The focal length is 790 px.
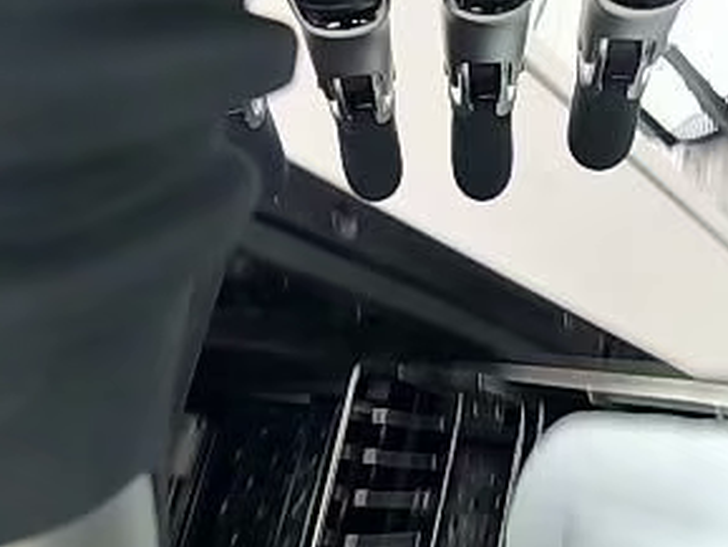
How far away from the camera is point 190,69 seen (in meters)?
0.062

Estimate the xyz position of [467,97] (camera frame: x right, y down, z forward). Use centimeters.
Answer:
(2.2, -3.7, 16.5)

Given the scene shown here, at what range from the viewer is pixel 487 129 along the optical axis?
0.176 meters

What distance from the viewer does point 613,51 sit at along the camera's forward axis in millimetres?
135

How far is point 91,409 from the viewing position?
0.236ft

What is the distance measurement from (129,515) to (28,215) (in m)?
0.039

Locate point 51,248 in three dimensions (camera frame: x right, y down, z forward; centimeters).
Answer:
(-2.2, -0.2, 5.8)

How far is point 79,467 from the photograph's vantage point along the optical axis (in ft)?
0.245

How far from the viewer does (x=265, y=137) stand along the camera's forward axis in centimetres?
16.8

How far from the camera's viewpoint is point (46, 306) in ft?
0.194

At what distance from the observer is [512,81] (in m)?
0.165

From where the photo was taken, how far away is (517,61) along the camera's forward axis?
0.519ft

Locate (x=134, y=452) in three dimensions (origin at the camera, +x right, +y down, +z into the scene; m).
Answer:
(-0.022, 0.018, 0.081)
